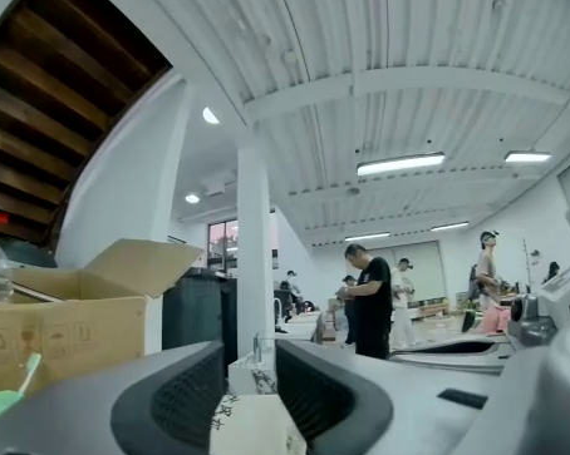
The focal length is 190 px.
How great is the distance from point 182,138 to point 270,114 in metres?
0.938

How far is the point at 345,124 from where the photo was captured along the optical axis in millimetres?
2065

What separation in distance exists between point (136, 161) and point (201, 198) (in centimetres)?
589.9

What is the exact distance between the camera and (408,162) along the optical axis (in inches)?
85.53

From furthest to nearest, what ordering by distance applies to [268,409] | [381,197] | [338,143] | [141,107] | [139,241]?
[381,197], [338,143], [141,107], [139,241], [268,409]

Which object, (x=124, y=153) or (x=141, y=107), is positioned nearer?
(x=124, y=153)

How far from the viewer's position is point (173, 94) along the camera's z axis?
3.757ft

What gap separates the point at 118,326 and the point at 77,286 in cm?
53.4

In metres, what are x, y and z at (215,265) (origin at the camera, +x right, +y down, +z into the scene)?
(-2.632, 1.419, 6.780)

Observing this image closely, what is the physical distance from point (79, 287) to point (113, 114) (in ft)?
4.616

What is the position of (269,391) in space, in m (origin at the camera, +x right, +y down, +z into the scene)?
(-0.043, 0.720, 0.657)

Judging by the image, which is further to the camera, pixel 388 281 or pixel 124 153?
pixel 388 281

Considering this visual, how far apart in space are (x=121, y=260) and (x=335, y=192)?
3.163 m

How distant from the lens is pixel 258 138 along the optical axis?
6.254 ft

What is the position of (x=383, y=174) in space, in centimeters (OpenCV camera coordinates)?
(165.6, -89.6, 308.9)

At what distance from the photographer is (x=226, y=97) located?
1341mm

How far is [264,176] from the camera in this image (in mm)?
1822

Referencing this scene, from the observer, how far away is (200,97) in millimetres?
1281

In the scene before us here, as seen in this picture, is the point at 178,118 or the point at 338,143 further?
the point at 338,143

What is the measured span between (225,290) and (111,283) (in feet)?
3.662

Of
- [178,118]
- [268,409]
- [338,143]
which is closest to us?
[268,409]

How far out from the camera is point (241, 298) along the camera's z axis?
1.360 m

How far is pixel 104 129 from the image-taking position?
1015 millimetres
